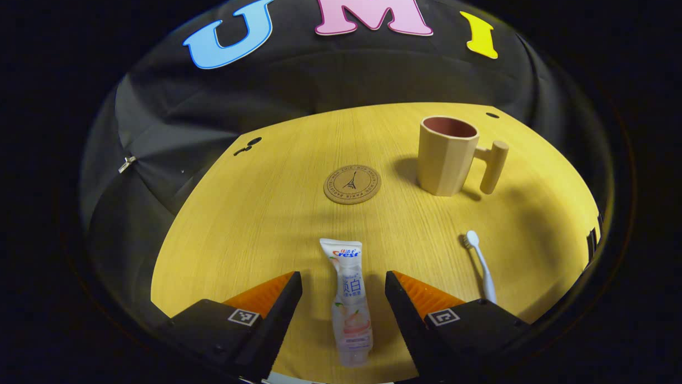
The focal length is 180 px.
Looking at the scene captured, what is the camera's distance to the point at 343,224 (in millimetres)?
223

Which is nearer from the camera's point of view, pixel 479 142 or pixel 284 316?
pixel 284 316

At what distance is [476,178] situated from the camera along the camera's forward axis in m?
0.232

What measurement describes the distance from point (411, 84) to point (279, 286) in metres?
0.671

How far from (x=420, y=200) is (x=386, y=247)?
0.090m

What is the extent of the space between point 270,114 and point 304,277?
23.72 inches

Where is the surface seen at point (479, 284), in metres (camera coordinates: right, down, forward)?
(0.148, 0.111, 0.121)

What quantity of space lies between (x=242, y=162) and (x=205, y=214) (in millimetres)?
194

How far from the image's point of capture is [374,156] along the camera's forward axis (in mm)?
319

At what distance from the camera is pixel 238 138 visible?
1.986 ft

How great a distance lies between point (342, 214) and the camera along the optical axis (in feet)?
0.771

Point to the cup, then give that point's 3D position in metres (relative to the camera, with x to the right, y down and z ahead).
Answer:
[446, 154], at (0.117, -0.048, 0.172)

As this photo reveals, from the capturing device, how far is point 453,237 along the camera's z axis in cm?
17.4

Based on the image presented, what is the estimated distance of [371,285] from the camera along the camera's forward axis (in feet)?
0.515

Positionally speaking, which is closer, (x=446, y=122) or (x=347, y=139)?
(x=446, y=122)

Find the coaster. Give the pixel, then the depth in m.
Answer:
[352, 184], 0.270 m

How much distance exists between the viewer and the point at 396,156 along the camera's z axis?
30.7 centimetres

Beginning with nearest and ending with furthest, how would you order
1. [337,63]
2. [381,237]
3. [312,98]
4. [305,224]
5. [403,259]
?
[403,259] → [381,237] → [305,224] → [337,63] → [312,98]

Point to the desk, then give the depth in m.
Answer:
(255, 214), 0.265 m

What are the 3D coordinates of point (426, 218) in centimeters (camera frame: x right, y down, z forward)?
(10.7, 3.7, 20.3)
